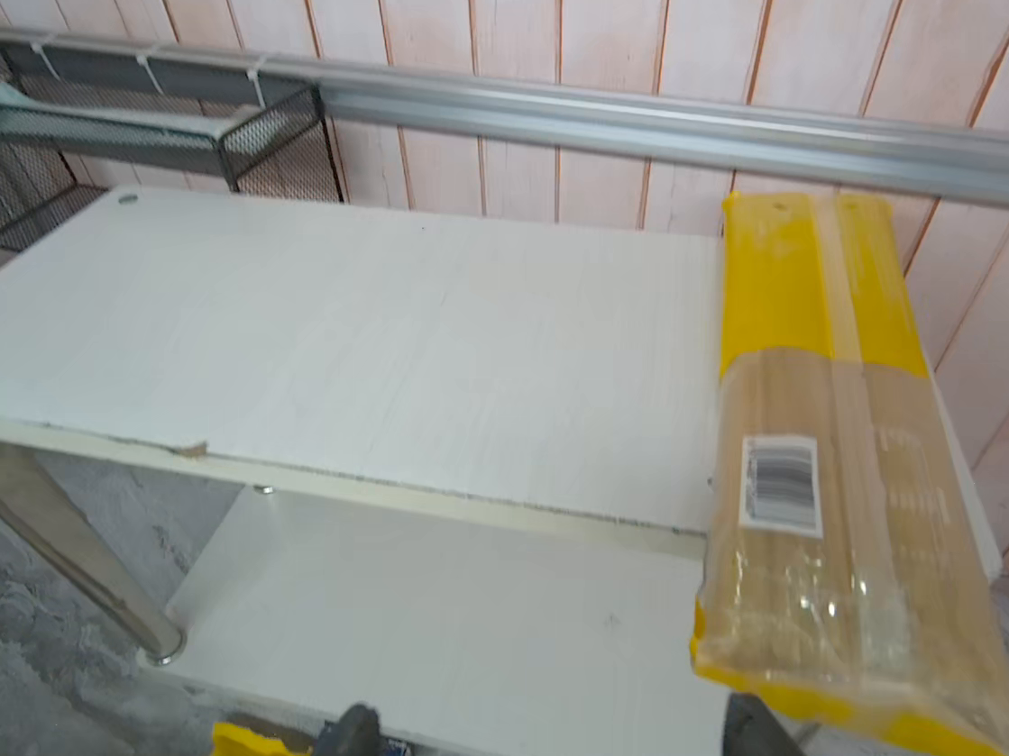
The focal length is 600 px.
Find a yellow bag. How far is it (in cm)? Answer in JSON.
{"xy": [846, 619], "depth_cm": 16.8}
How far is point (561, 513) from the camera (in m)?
0.23
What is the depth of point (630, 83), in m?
0.44
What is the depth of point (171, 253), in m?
0.36
